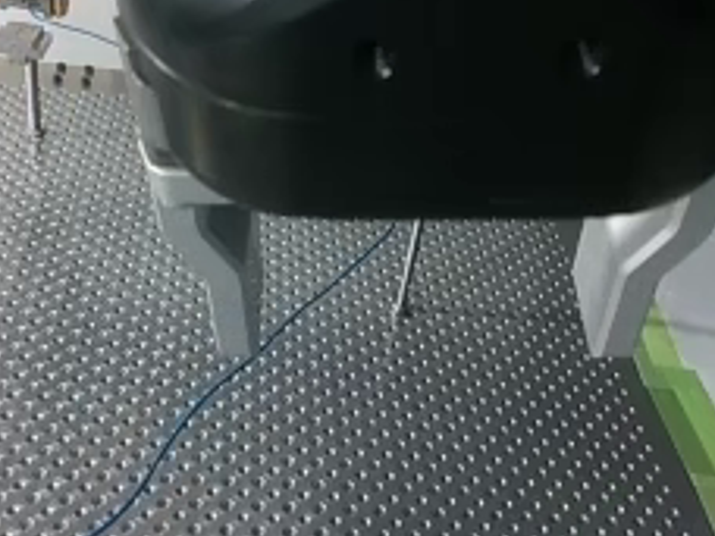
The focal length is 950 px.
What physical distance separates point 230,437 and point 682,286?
477 millimetres

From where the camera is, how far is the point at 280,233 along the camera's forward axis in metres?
0.866

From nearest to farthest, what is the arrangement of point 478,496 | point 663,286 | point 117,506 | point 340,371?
point 117,506 → point 478,496 → point 340,371 → point 663,286

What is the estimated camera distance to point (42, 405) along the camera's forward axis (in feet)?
2.145

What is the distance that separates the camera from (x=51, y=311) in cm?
73.5

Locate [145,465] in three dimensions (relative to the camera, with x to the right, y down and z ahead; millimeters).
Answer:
(-140, 131, 625)

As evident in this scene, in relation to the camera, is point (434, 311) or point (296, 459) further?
point (434, 311)

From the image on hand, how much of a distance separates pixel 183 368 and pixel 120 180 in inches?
10.50

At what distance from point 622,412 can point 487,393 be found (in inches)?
4.19

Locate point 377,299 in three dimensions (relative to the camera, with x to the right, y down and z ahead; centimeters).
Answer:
(1.7, 2.7, 81.0)

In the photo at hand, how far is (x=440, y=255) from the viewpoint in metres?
0.878

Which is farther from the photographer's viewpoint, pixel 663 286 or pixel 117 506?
pixel 663 286

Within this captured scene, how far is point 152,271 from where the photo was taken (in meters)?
0.795

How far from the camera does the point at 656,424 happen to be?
73.4cm

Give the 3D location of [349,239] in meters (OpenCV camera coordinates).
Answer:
(-0.007, -0.026, 0.877)

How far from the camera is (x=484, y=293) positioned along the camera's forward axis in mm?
840

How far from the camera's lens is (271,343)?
2.442ft

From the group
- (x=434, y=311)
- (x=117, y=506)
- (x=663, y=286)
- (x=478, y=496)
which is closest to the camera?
(x=117, y=506)

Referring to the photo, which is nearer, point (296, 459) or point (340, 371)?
point (296, 459)

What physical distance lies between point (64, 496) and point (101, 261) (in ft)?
0.823

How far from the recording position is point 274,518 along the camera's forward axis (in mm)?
604

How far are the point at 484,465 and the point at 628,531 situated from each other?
0.345 ft

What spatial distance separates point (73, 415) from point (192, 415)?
0.081 metres
